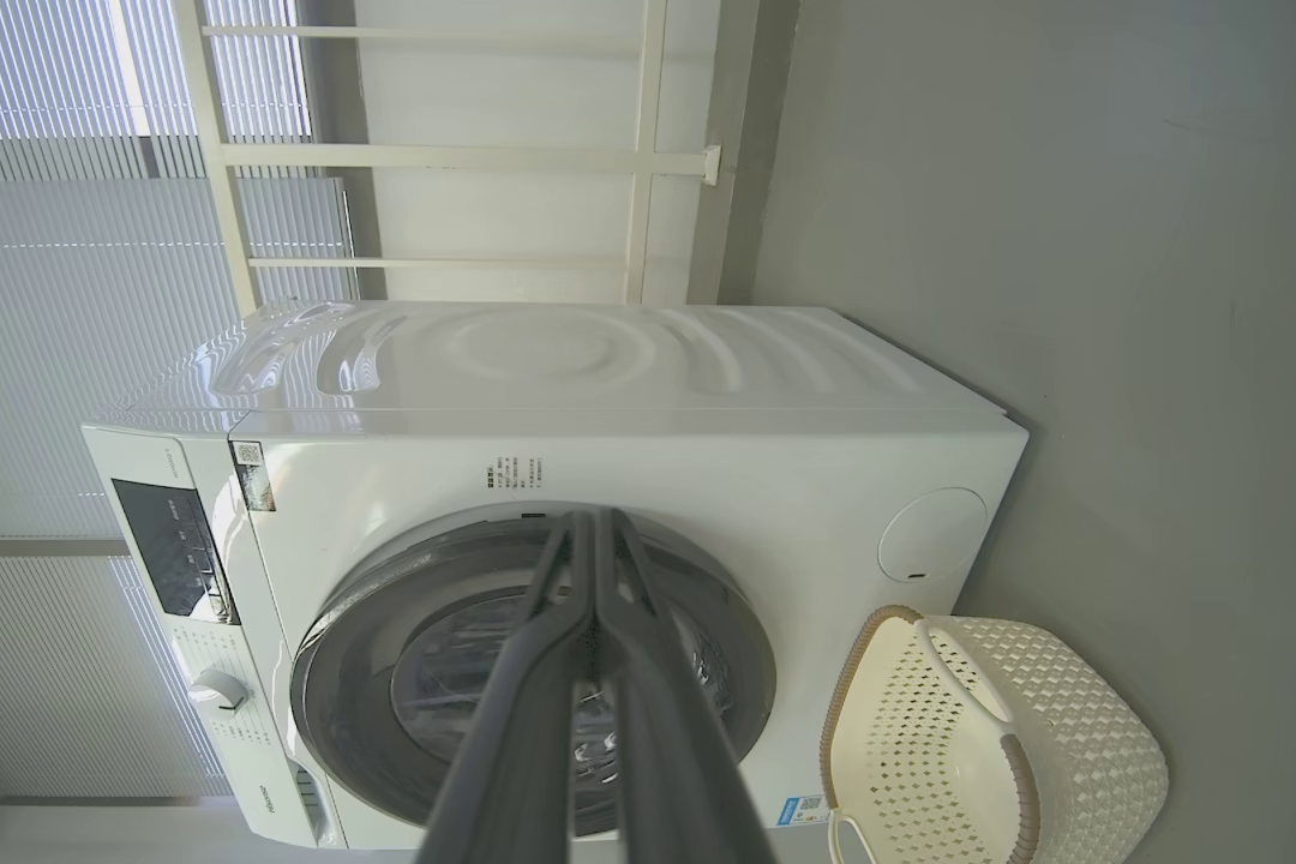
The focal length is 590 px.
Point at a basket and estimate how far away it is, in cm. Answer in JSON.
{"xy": [1026, 781], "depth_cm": 34.9}
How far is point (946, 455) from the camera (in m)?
0.486
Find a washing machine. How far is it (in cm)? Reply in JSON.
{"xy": [349, 466], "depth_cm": 45.5}
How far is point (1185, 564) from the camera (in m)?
0.384
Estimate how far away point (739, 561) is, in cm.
52.4
